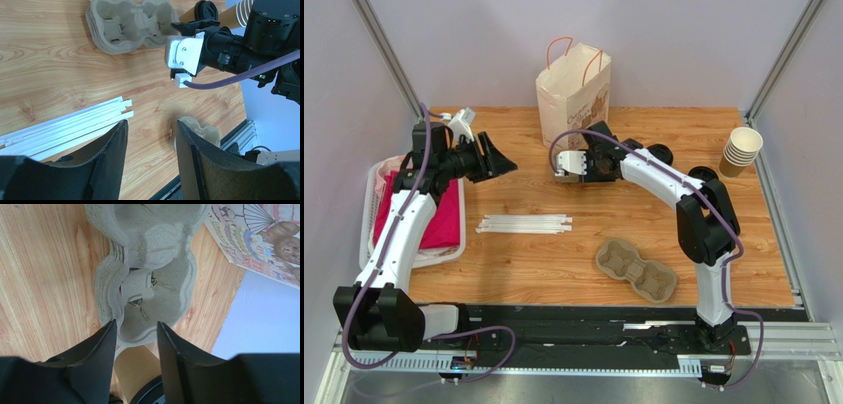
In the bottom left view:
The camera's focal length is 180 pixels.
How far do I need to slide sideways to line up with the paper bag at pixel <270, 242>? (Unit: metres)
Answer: Right by 0.129 m
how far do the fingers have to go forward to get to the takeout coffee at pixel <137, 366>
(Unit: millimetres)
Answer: 12 mm
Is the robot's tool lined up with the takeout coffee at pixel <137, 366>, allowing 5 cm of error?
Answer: No
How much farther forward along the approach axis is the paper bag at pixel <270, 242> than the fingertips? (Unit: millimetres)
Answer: 73 mm
